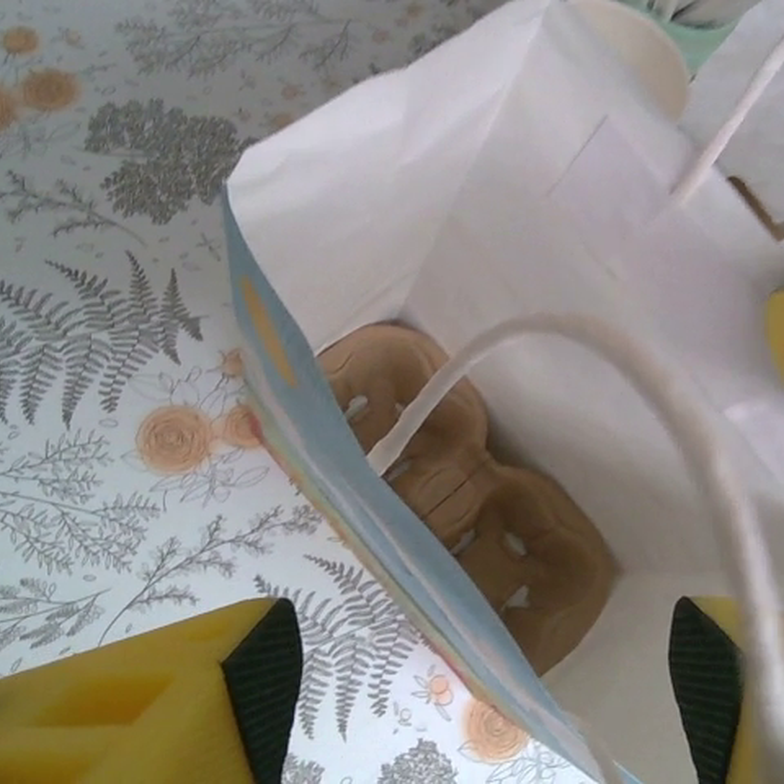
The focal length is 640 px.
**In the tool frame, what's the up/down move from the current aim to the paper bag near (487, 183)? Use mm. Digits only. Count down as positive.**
-38

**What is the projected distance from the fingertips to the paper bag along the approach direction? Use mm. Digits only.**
185

